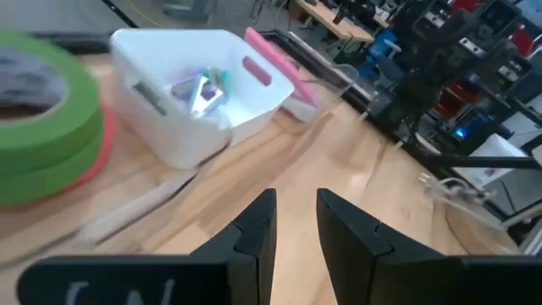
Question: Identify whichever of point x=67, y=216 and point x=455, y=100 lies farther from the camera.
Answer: point x=455, y=100

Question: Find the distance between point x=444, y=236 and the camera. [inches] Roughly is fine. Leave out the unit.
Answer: 19

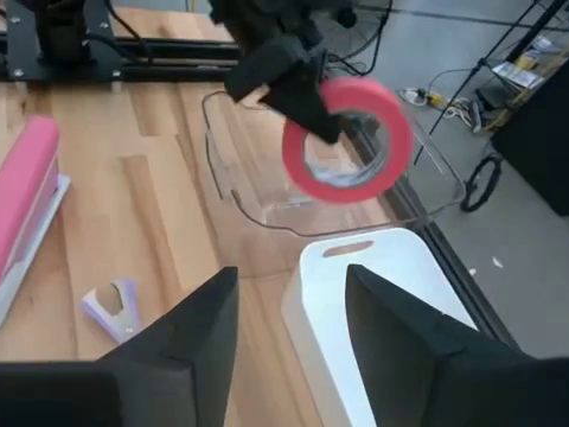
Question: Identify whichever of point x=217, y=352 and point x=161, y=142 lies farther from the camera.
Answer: point x=161, y=142

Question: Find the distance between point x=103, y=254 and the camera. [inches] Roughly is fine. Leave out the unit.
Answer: 14

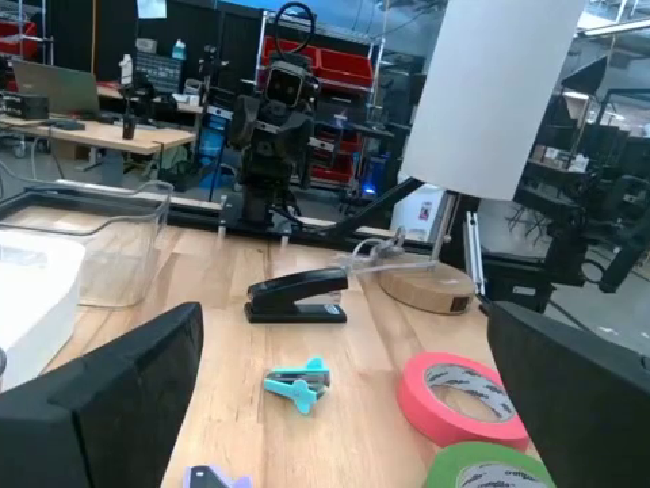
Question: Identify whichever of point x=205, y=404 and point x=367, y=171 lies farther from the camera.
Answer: point x=367, y=171

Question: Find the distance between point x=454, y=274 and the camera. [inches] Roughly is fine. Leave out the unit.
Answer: 27

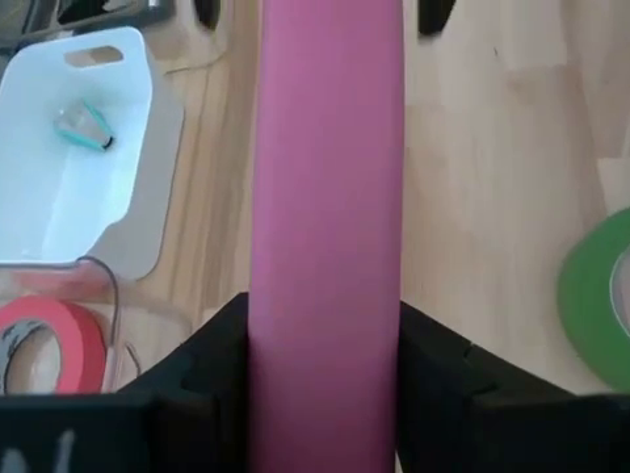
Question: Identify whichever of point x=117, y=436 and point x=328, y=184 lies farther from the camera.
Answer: point x=328, y=184

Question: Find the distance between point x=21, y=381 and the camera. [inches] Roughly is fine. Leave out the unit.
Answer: 13

